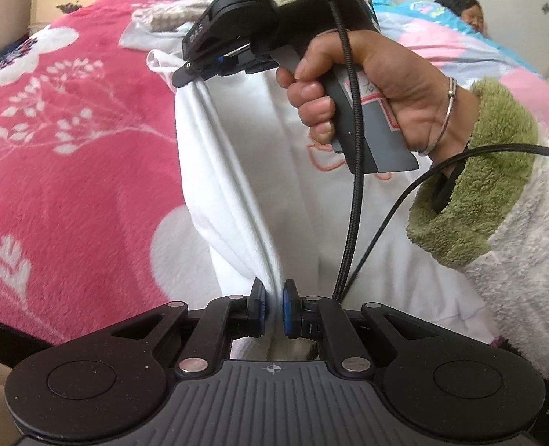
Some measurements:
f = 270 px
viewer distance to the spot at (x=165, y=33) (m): 0.337
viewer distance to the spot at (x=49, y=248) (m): 0.161
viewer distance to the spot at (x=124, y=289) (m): 0.180
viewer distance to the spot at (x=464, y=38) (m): 0.436
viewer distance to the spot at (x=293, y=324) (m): 0.101
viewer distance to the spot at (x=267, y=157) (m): 0.313
